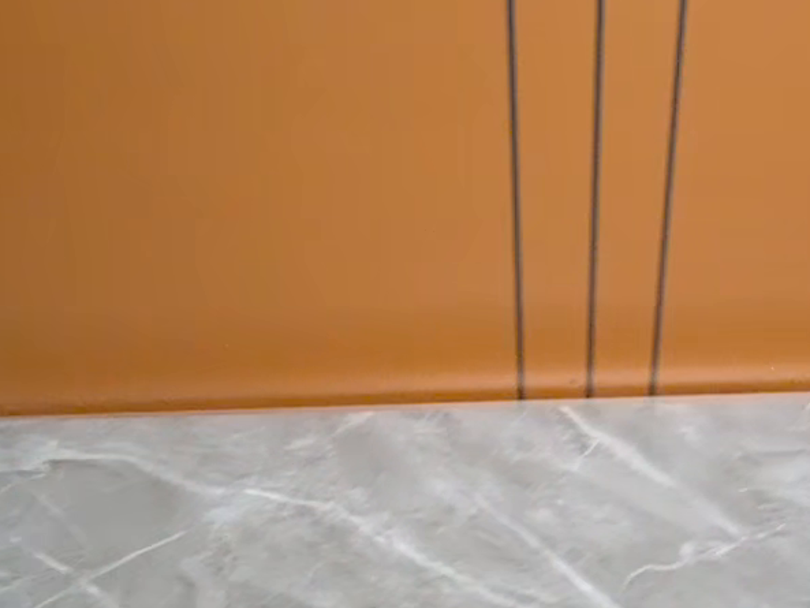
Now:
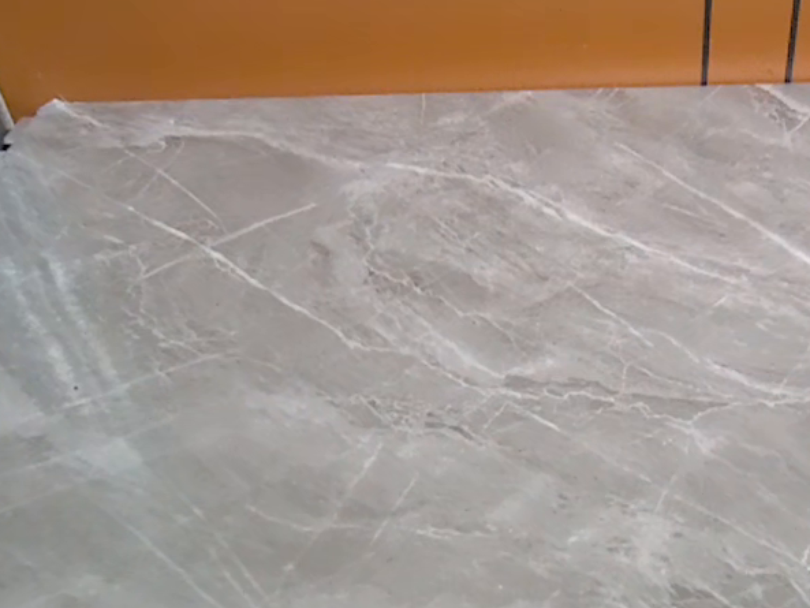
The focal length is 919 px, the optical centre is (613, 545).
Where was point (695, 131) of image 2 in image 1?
[505, 456]
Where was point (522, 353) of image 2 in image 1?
out of view
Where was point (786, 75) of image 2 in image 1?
[586, 387]
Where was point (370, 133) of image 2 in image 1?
[232, 454]
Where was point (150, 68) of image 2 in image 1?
[35, 392]
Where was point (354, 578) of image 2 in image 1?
out of view
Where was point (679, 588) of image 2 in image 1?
out of view
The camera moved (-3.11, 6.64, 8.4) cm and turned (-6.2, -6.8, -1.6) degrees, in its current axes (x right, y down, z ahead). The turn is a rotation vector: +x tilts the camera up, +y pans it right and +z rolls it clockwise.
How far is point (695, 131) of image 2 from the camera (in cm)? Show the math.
In image 1: (505, 456)
Lens distortion: small, but non-square pixels can throw off triangulation
Depth ~ 38.3 cm
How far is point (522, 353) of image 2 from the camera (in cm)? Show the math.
In image 1: out of view, so can't triangulate
Depth ~ 28.9 cm
